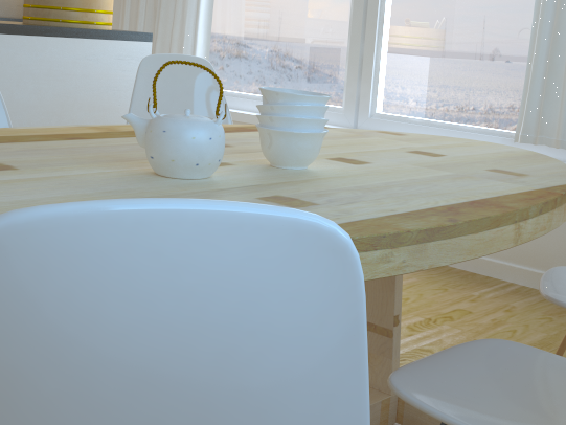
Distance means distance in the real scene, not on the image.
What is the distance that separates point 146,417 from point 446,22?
3870 millimetres

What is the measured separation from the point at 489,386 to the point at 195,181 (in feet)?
1.99

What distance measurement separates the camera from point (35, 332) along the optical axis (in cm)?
57

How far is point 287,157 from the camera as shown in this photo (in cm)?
187

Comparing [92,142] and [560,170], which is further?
[560,170]

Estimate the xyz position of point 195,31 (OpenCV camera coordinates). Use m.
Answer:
(-0.49, -1.00, 5.07)

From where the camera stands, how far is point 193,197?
1511mm

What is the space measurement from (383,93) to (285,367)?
398cm

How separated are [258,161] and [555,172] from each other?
721 mm

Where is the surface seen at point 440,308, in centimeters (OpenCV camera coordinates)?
(60, 36, 360)

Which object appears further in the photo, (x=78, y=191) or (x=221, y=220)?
(x=78, y=191)

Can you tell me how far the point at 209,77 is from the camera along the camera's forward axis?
3.09 metres

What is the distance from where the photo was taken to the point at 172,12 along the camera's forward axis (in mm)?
5167

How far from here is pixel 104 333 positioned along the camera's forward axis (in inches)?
22.7

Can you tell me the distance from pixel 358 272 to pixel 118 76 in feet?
11.0

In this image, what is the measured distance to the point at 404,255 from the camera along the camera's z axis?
140 cm

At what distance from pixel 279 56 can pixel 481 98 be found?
123 cm

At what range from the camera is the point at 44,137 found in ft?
6.77

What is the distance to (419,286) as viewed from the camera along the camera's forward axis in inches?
153

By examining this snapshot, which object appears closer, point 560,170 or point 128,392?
point 128,392

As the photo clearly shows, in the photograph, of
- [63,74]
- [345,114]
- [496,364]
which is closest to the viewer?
[496,364]

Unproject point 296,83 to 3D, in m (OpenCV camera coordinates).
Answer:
(0.07, -0.68, 4.87)

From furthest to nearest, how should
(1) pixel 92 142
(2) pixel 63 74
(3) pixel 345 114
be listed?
(3) pixel 345 114 → (2) pixel 63 74 → (1) pixel 92 142
